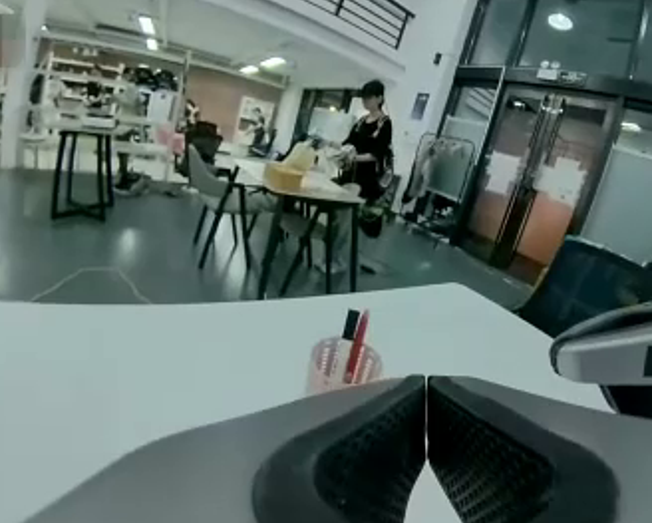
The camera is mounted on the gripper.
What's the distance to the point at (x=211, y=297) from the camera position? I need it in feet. Somewhere near 6.4 feet.
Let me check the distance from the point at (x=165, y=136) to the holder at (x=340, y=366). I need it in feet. 15.4 feet
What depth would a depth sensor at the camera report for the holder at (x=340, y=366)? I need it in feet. Its depth is about 1.3 feet.
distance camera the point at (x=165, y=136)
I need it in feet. 13.2 feet.
